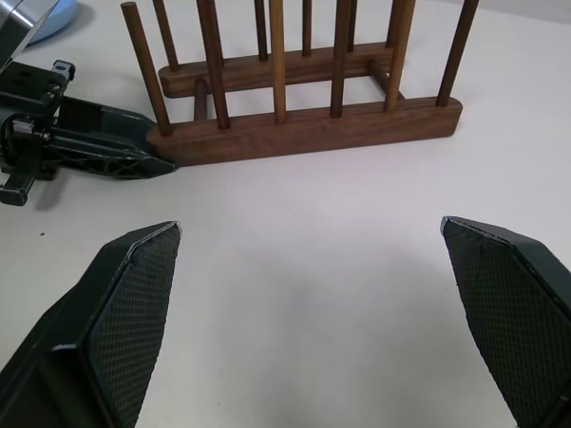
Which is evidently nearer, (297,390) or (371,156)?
(297,390)

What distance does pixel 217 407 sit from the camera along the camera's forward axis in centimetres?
14.7

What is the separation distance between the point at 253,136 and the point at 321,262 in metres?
0.098

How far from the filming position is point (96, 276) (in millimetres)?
66

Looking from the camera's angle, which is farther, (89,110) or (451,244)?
(89,110)

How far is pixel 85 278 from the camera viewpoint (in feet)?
0.215

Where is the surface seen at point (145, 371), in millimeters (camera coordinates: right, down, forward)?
(-29, 33, 77)

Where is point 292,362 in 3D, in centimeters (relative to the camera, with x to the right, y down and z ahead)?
(0.3, 6.3, 15.8)

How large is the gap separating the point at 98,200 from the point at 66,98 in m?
0.072

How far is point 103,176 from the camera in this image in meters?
0.252

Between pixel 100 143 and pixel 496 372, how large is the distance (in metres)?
0.230

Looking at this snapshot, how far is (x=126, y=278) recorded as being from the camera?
68mm

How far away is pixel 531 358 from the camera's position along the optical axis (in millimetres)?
68

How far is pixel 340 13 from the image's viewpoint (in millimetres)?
204

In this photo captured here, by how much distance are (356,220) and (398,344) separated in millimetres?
74

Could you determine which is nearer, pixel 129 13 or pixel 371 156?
pixel 129 13

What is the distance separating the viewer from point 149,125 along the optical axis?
0.252 metres

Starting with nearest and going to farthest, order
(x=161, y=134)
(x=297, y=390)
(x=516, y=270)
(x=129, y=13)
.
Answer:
(x=516, y=270), (x=297, y=390), (x=129, y=13), (x=161, y=134)

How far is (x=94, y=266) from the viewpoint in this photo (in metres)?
0.068

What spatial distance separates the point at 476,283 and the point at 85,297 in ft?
0.268

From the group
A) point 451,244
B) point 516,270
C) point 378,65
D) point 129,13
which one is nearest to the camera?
point 516,270

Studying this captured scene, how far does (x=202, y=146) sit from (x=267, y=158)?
0.143 ft

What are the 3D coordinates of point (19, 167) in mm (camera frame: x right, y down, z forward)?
(-149, -26, 205)
